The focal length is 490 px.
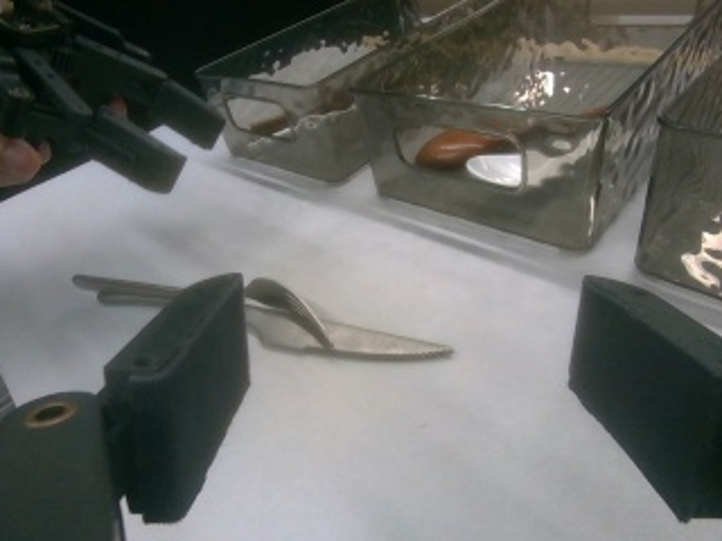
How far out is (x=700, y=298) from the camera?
217mm

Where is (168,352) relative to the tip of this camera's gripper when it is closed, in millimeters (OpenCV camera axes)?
(-37, 5, -43)

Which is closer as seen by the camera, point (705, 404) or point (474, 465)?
point (705, 404)

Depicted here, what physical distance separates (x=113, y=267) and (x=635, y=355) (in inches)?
13.59

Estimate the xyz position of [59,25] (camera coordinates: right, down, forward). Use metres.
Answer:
(-0.152, -0.124, 0.247)

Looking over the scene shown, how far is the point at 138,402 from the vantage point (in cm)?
6.4

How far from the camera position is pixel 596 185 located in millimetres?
229

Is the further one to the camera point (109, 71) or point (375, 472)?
point (109, 71)

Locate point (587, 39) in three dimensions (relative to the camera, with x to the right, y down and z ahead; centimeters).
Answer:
(20.2, -20.6, 43.2)

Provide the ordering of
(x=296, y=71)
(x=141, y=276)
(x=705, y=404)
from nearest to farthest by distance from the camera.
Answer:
(x=705, y=404) < (x=141, y=276) < (x=296, y=71)

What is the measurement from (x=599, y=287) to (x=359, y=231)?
22.9 centimetres

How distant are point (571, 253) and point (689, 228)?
0.202ft

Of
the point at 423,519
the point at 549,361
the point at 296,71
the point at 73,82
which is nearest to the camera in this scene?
the point at 423,519

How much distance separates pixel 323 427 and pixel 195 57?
45.71 inches

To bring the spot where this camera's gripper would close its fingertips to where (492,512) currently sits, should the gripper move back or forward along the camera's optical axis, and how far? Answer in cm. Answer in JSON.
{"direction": "forward", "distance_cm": 5.6}

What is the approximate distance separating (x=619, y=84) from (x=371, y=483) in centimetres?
37.3

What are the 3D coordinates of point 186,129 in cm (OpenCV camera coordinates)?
(-10.7, -8.7, 30.2)

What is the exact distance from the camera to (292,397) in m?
0.23

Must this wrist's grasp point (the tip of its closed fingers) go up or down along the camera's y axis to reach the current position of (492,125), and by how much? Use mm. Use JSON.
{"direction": "up", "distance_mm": 78}

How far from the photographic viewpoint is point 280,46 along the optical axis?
458 millimetres

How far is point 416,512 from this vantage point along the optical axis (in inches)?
6.85

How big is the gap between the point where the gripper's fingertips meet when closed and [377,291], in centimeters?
15.6

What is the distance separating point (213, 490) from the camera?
7.79 inches

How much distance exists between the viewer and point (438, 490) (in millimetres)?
178

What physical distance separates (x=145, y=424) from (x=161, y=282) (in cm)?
27.4

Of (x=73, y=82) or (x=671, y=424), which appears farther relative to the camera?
(x=73, y=82)

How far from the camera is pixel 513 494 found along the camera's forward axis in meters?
0.17
